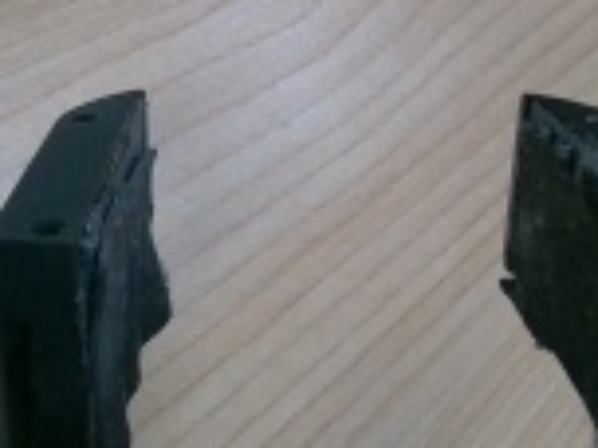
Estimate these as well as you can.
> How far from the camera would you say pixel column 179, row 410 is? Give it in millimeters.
135 millimeters.
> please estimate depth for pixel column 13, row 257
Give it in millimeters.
72 millimeters.
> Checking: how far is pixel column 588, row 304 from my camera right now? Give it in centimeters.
8.9 centimeters.
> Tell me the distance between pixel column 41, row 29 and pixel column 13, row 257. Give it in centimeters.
8.7 centimeters.
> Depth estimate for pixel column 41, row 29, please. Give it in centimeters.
14.7 centimeters.
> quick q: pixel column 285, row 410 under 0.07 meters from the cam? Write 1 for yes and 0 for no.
0
